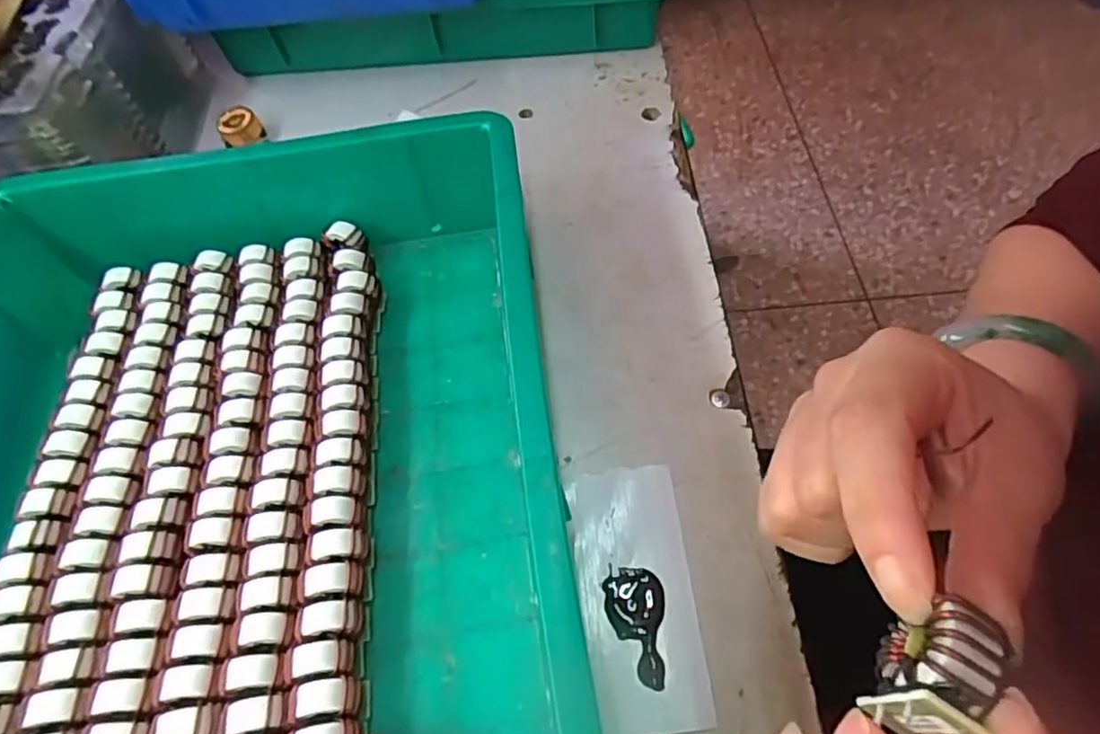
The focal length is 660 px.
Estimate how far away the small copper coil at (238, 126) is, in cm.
47.3
